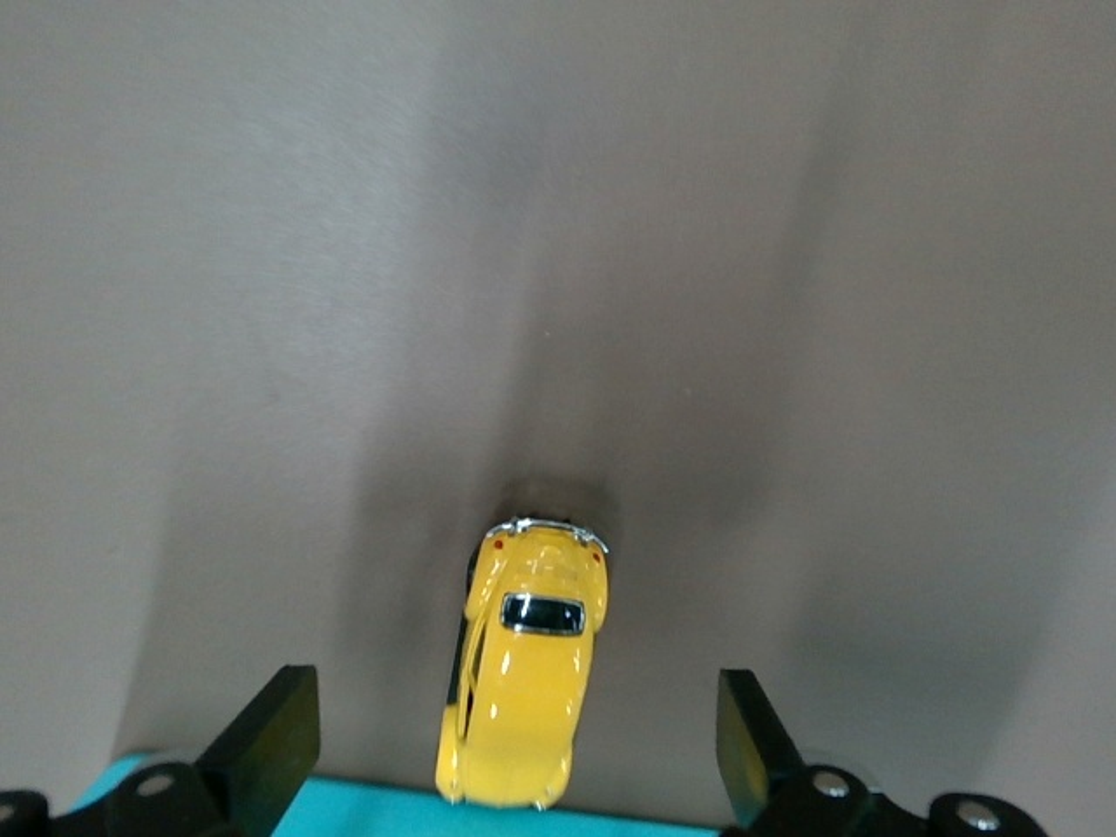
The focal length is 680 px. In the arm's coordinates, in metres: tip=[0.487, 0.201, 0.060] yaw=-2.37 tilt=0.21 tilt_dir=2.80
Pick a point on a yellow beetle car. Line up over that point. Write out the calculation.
Yellow beetle car: pixel (523, 673)
Spot straight below the gripper: (517, 620)
Error right in the image ≈ 0.002 m
Error up in the image ≈ -0.016 m
Image right, in the arm's axes = (cos(yaw), sin(yaw)) = (cos(-2.37), sin(-2.37)) = (-0.717, -0.697)
Image up, in the arm's axes = (-sin(yaw), cos(yaw)) = (0.697, -0.717)
Move = error right * image right + error up * image up = 0.002 * (-0.717, -0.697) + (-0.016) * (0.697, -0.717) = (-0.013, 0.010) m
New position = tip + move = (0.487, 0.201) + (-0.013, 0.010) = (0.474, 0.211) m
Length of the move = sqrt((-0.013)^2 + 0.010^2) = 0.016 m
Lined up to begin with (within 0.02 m)? 0.016 < 0.02, so yes
